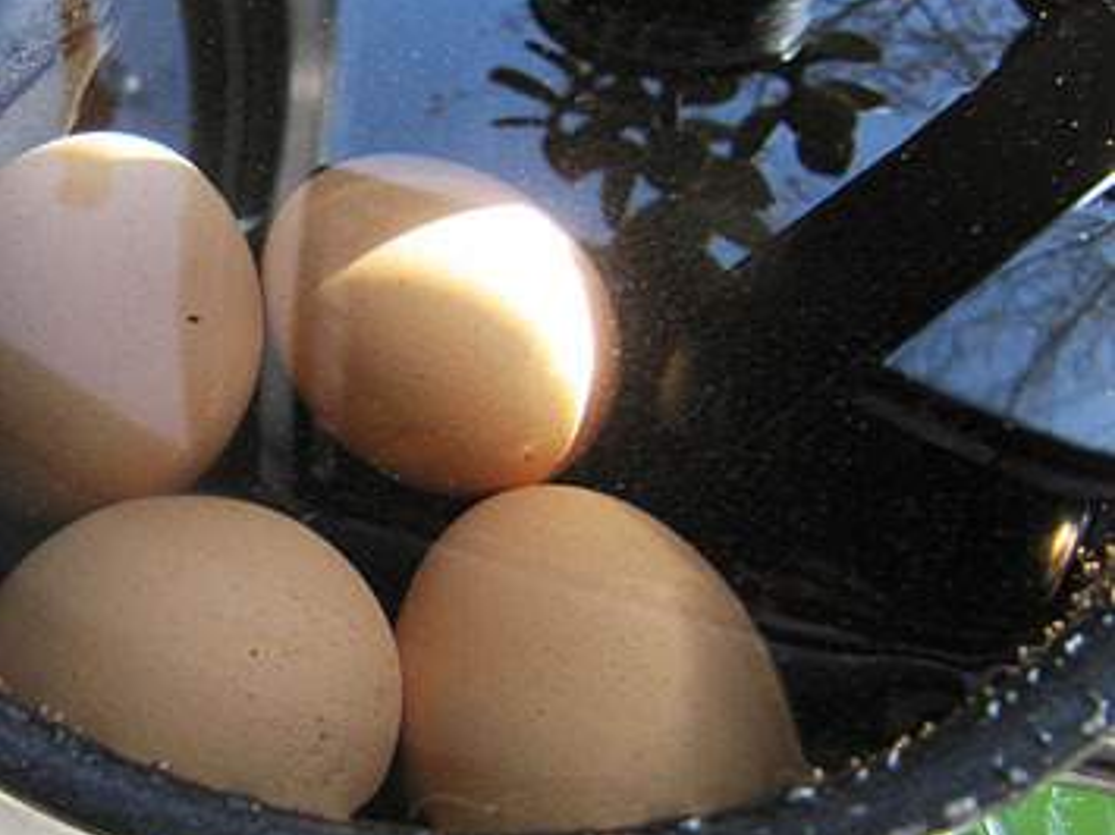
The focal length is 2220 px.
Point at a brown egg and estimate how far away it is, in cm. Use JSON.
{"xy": [205, 648], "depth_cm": 26.0}
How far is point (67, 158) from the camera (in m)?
0.304
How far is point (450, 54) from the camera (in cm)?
33.8
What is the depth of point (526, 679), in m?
0.265
